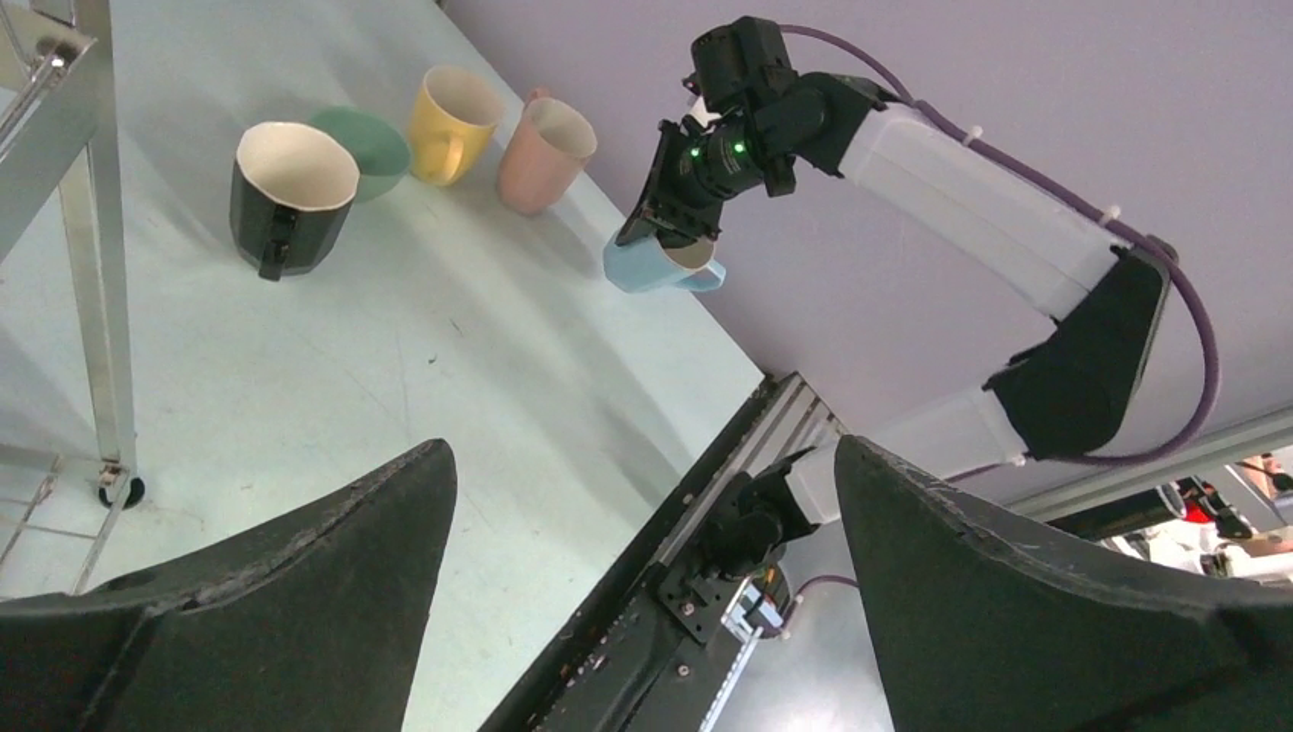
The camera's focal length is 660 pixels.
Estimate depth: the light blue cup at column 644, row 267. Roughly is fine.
679 millimetres
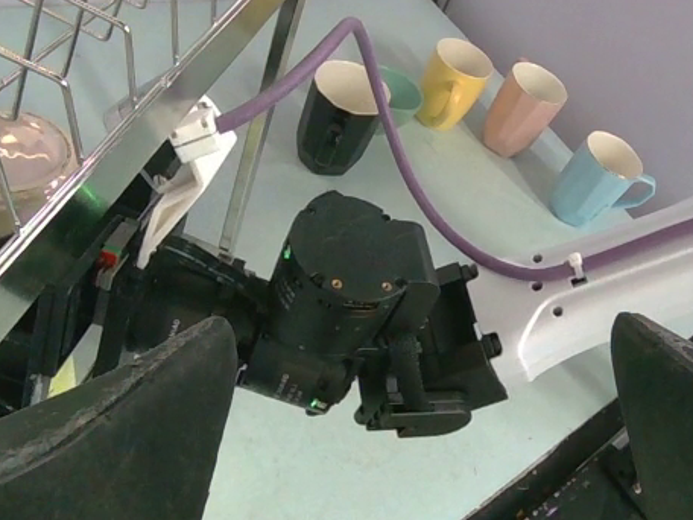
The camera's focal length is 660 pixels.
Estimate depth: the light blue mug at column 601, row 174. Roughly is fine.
797 millimetres
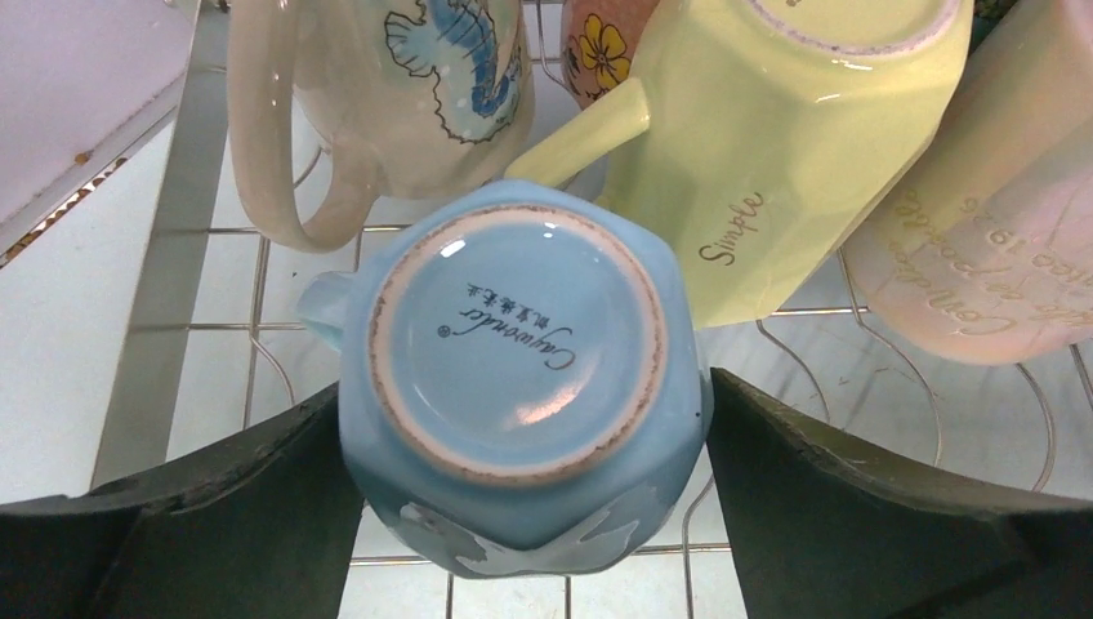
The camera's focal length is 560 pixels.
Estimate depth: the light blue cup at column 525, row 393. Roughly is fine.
91 millimetres
